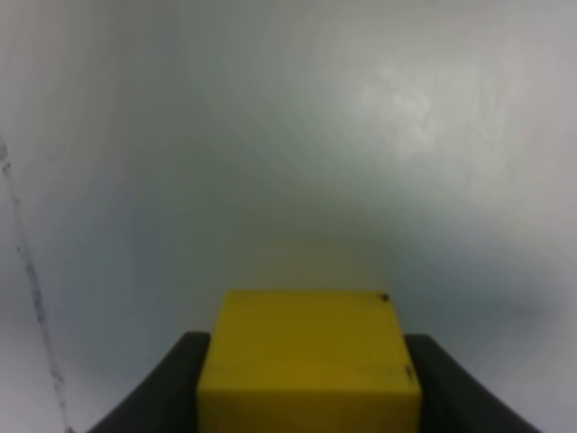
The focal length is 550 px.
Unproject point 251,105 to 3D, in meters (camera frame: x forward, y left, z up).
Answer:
(0.126, 0.010, 0.026)

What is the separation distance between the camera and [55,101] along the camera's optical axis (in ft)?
0.414

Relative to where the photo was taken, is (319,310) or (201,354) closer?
(201,354)

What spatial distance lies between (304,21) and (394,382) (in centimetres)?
7.8

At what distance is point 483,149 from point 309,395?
7.0 centimetres

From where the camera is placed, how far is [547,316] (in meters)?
0.141

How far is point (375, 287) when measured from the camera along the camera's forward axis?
0.141 meters

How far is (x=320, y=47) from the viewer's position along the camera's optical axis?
122 mm

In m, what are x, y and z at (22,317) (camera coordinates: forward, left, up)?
(0.144, 0.071, -0.025)

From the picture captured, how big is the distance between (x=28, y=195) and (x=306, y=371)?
0.080 m

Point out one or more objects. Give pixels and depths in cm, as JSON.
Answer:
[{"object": "yellow cube", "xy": [309, 361], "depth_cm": 10.9}]

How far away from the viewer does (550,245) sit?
135 mm

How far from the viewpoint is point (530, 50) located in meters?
0.123

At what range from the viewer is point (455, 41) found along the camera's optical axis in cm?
12.2

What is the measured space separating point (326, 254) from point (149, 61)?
62 mm

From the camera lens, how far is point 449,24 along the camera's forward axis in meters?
0.121

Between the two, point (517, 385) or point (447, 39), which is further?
point (517, 385)

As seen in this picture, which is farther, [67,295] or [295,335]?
[67,295]
